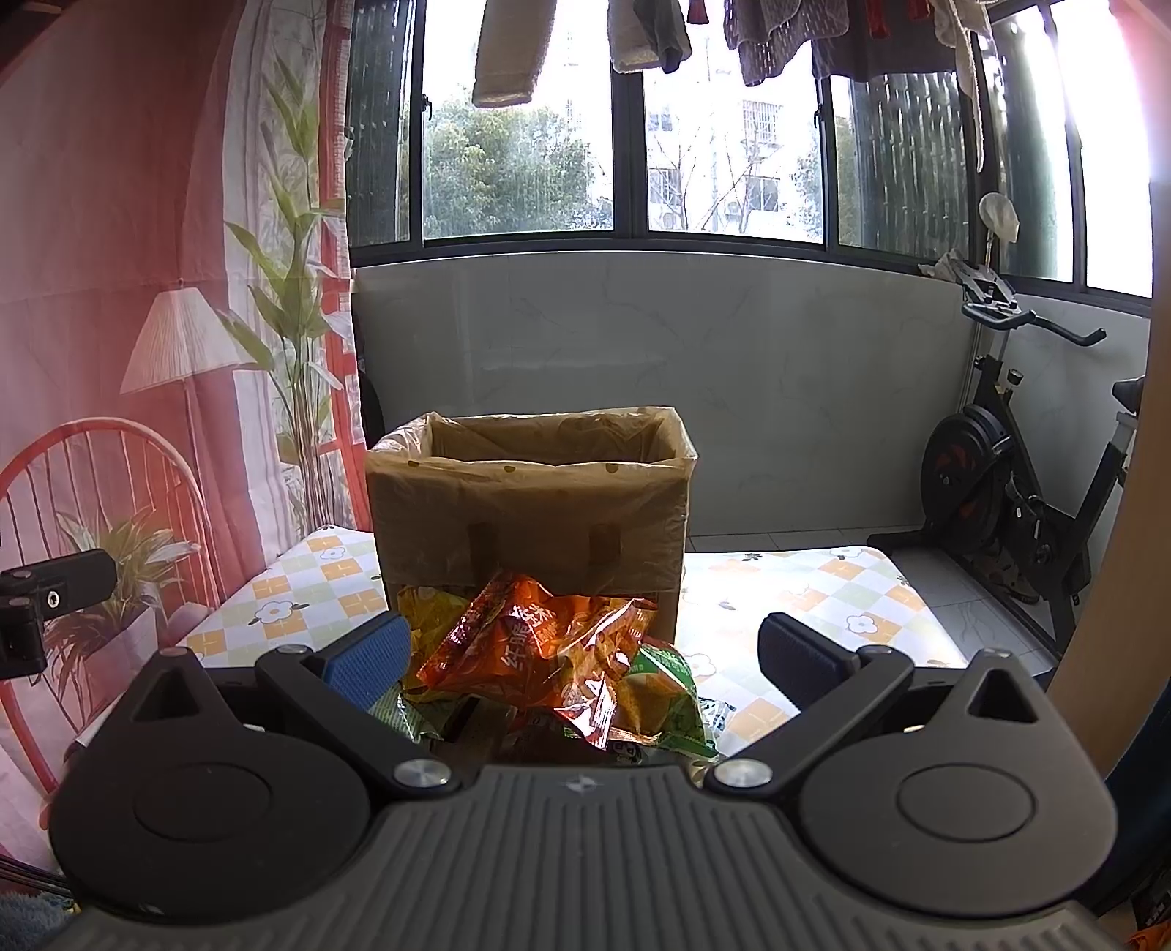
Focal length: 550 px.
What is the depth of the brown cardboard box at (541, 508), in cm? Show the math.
Real size ≈ 29.5 cm
Edge pixels: (367, 487), (686, 527)
Size in the image = √((686 − 367)² + (527 − 487)²) = 321 px
Distance = focal length × real size ÷ size in the image = 550 × 29.5 ÷ 321 = 50.5 cm
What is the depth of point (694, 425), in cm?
179.2
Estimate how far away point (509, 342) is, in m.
1.689
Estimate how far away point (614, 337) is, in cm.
168.9
